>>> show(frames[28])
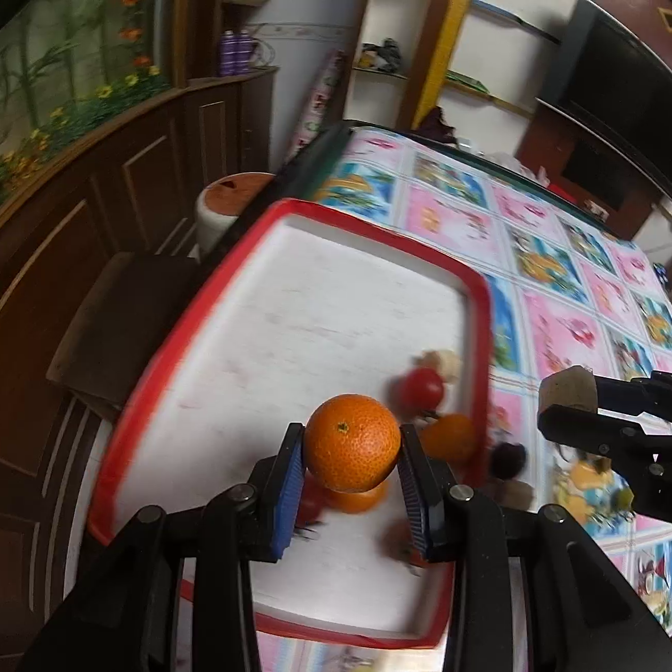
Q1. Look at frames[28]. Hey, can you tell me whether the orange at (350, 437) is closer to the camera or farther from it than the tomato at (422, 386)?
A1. closer

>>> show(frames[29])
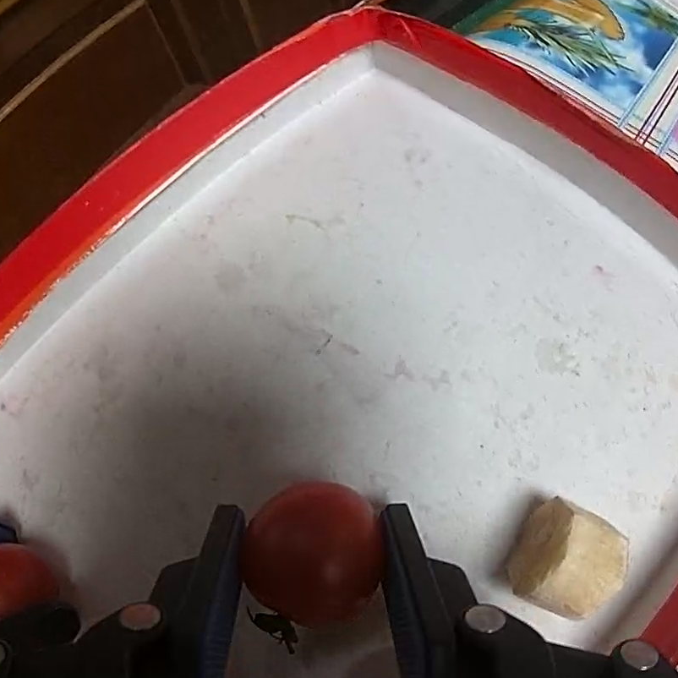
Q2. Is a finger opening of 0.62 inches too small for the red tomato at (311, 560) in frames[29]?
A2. yes

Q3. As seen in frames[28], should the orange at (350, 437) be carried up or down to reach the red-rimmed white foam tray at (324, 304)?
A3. up

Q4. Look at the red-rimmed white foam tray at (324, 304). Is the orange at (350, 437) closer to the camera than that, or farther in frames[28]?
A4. closer

